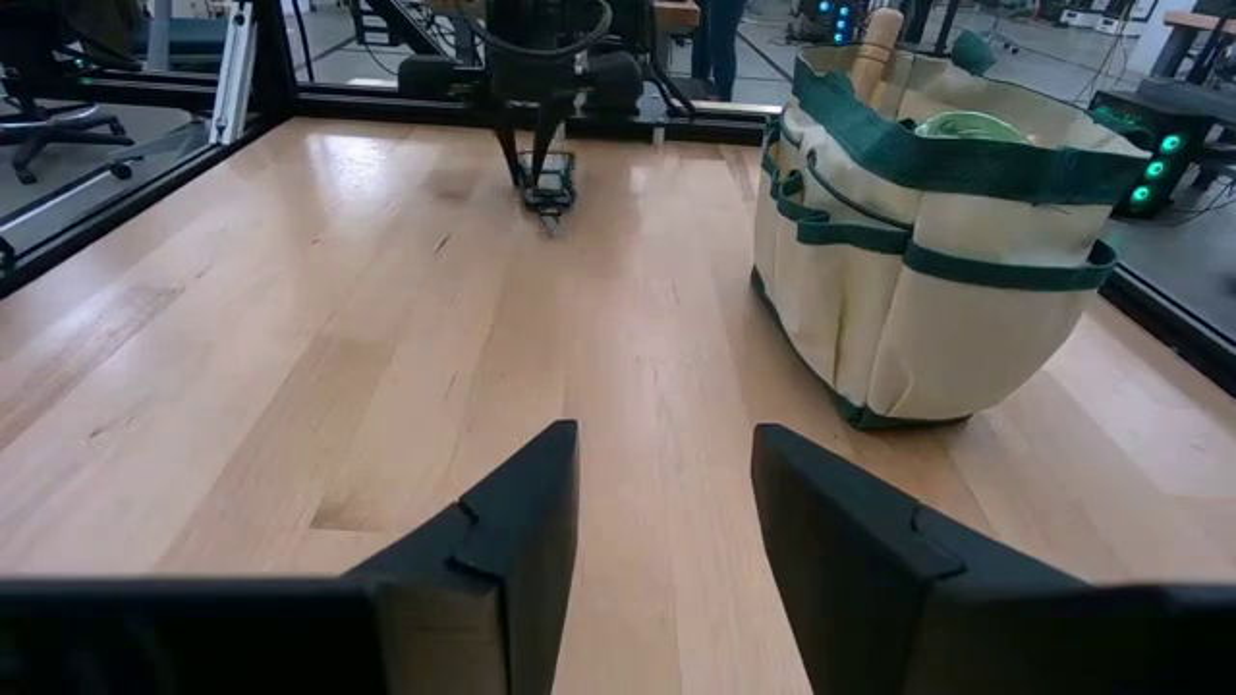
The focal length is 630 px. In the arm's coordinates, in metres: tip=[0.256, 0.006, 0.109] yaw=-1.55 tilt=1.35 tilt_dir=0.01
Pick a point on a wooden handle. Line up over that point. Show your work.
Wooden handle: pixel (881, 47)
Where the gripper would land: below the image
Gap right in the image: about 0.125 m
Gap up in the image: about 0.278 m
Image right, in the arm's axes = (cos(yaw), sin(yaw)) = (cos(-1.55), sin(-1.55)) = (0.021, -1.000)
Image up, in the arm's axes = (-sin(yaw), cos(yaw)) = (1.000, 0.021)
Move = gap right * image right + gap up * image up = 0.125 * (0.021, -1.000) + 0.278 * (1.000, 0.021) = (0.281, -0.119) m
New position = tip + move = (0.256, 0.006) + (0.281, -0.119) = (0.537, -0.113) m
Distance to move = sqrt(0.281^2 + (-0.119)^2) = 0.305 m
Already lined up (within 0.02 m)? 0.305 >= 0.02, so no
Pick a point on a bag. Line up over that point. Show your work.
Bag: pixel (933, 257)
Where the gripper would land: below the image
Gap right in the image: about 0.115 m
Gap up in the image: about 0.144 m
Image right, in the arm's axes = (cos(yaw), sin(yaw)) = (cos(-1.55), sin(-1.55)) = (0.021, -1.000)
Image up, in the arm's axes = (-sin(yaw), cos(yaw)) = (1.000, 0.021)
Move = gap right * image right + gap up * image up = 0.115 * (0.021, -1.000) + 0.144 * (1.000, 0.021) = (0.146, -0.112) m
New position = tip + move = (0.256, 0.006) + (0.146, -0.112) = (0.402, -0.106) m
Distance to move = sqrt(0.146^2 + (-0.112)^2) = 0.184 m
Already lined up (within 0.02 m)? 0.184 >= 0.02, so no
